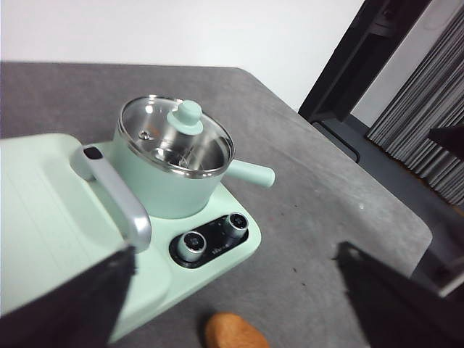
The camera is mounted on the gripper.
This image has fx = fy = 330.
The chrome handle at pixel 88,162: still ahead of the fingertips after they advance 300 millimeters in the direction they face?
no

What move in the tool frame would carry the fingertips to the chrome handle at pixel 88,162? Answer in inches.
In the end effector's own frame, reaching the chrome handle at pixel 88,162 takes a move of 6.4 inches to the left, 1.7 inches down and 9.2 inches forward.

